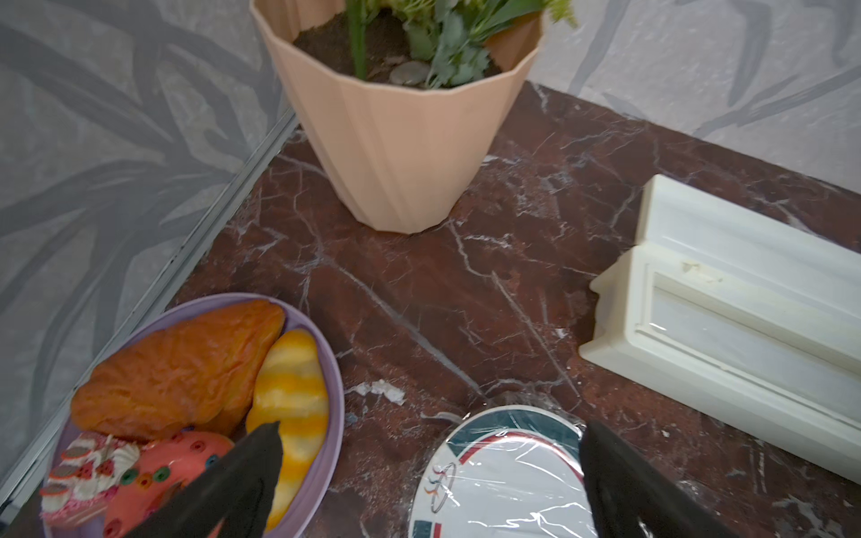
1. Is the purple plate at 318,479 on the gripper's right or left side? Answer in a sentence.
Measured against the claw, the purple plate at 318,479 lies left.
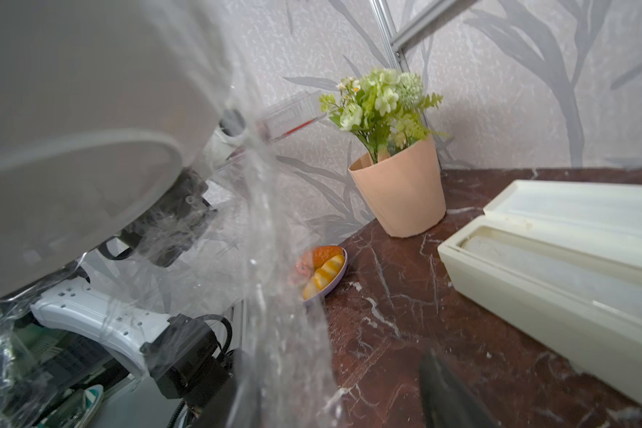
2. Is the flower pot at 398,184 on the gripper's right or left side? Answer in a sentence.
Measured against the claw, the flower pot at 398,184 lies right.
